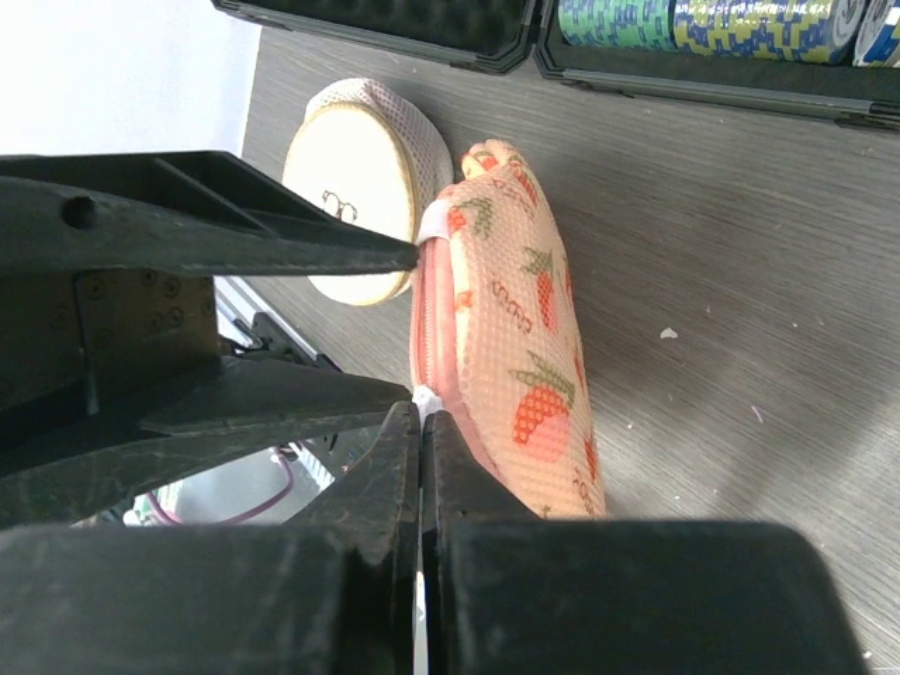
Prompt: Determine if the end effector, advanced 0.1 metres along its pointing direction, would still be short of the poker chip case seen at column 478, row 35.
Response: yes

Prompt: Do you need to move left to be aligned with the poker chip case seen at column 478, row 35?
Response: no

